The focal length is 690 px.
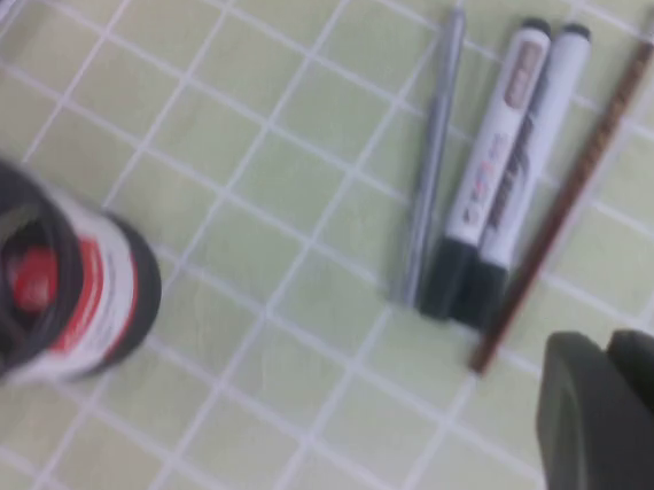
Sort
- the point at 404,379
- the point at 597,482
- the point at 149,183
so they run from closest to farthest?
the point at 597,482 < the point at 404,379 < the point at 149,183

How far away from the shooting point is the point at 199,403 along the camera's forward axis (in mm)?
318

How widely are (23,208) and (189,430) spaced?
13.4 centimetres

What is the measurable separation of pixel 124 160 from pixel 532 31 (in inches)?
7.82

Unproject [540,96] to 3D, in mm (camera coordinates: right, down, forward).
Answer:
(94, -65, 306)

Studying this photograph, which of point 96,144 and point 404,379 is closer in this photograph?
point 404,379

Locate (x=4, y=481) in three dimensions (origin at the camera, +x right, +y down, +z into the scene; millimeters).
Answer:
(-149, 109, 323)

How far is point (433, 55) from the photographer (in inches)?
12.91

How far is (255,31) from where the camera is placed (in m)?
0.339

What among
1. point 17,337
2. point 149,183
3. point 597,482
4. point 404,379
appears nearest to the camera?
point 597,482

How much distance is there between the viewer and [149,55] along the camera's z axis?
343 mm

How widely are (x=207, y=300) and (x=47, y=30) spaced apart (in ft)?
0.523

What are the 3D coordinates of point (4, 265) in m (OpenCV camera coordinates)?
(-0.108, 0.007, 0.234)

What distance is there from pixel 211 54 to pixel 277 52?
0.106 feet

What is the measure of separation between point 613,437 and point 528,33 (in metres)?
0.263

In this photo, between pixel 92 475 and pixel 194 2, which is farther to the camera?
pixel 194 2

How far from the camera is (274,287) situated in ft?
1.054

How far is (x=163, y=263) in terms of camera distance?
329 mm

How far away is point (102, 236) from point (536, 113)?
0.191m

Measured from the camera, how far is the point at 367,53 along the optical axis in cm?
33.1

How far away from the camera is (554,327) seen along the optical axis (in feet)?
1.001

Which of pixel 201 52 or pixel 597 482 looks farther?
pixel 201 52

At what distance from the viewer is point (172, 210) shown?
33.2cm
